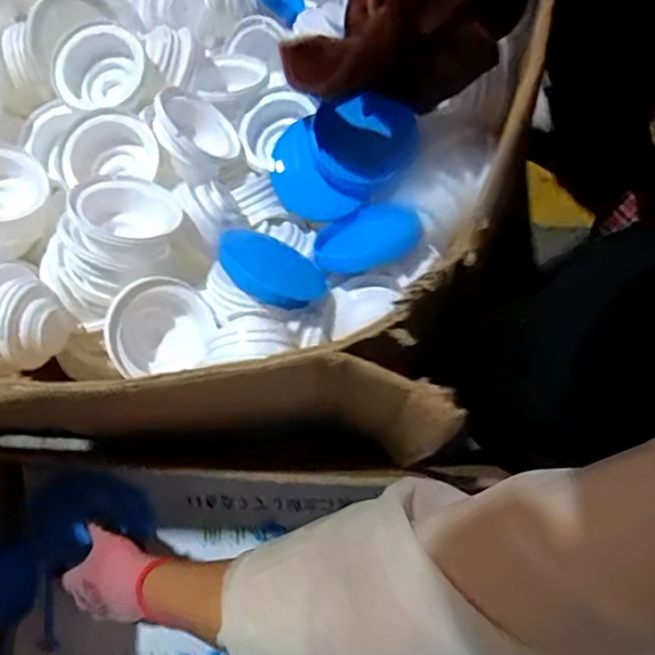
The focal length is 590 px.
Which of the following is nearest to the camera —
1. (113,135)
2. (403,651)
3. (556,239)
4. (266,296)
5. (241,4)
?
(403,651)

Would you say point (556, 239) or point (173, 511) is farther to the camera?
point (556, 239)

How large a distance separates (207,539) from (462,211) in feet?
1.415

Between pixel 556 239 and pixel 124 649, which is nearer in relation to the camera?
pixel 124 649

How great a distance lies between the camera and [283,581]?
32.7 centimetres

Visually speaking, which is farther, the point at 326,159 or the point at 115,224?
the point at 326,159

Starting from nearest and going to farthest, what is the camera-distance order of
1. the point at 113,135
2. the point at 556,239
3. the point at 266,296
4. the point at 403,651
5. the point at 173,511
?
the point at 403,651, the point at 266,296, the point at 113,135, the point at 173,511, the point at 556,239

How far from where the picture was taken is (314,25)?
568mm

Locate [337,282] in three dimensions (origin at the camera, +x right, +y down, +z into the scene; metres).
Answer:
(0.006, -0.033, 0.456)

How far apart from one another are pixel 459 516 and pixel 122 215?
306 millimetres

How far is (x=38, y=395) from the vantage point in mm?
297

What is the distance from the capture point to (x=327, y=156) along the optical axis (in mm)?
476

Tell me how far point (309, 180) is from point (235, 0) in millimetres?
189

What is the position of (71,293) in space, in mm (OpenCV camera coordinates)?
(-176, -23, 394)

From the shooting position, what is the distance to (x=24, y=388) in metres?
0.298

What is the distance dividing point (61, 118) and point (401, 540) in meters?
0.418

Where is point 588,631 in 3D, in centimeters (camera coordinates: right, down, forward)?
(9.1, 10.7, 20.6)

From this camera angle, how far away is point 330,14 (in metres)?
0.566

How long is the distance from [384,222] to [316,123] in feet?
0.301

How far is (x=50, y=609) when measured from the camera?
1.938ft

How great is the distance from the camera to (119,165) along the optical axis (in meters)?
0.462

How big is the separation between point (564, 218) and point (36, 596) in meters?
0.773

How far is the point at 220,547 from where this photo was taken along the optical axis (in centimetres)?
63.2
